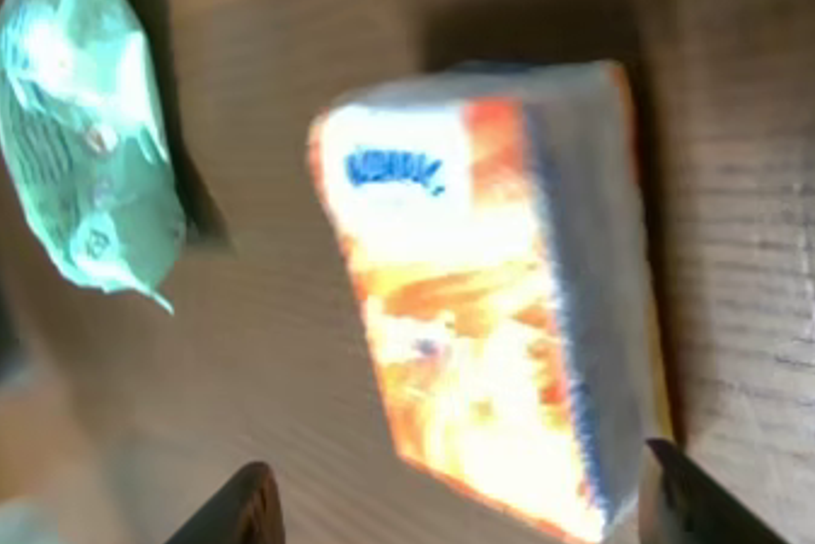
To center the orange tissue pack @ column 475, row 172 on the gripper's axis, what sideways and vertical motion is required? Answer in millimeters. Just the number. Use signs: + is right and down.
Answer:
[5, -32]
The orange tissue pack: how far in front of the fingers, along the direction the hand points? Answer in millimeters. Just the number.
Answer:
33
